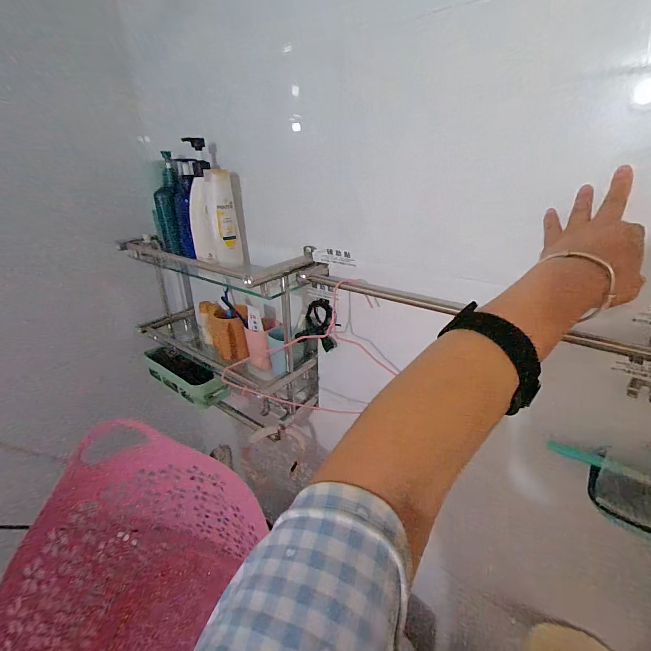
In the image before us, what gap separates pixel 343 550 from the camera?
15.7cm

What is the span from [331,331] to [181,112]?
525 mm

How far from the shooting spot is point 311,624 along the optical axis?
0.456ft

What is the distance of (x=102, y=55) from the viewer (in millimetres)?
643

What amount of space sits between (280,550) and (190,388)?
0.714 m

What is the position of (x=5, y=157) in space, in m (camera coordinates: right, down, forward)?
(-0.418, -0.219, 0.442)

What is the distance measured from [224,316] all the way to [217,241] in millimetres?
153

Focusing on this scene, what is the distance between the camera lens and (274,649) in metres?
0.135

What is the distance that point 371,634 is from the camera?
14.5 centimetres

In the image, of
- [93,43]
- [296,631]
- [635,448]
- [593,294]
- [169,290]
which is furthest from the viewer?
[169,290]

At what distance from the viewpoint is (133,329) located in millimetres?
798

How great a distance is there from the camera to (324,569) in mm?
153

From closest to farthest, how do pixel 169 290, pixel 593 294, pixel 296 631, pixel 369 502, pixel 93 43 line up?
pixel 296 631 < pixel 369 502 < pixel 593 294 < pixel 93 43 < pixel 169 290

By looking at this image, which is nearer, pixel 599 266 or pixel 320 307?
pixel 599 266

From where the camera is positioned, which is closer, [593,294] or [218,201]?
[593,294]

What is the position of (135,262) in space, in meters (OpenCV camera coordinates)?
(-0.437, -0.144, 0.780)

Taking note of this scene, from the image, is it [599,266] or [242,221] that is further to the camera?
[242,221]

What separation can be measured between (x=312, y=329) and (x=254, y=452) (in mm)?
299

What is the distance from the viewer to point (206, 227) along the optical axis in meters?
0.674

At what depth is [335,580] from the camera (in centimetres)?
15.0

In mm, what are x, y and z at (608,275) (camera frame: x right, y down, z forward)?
(215, -38, 257)

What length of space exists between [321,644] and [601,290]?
0.939 ft
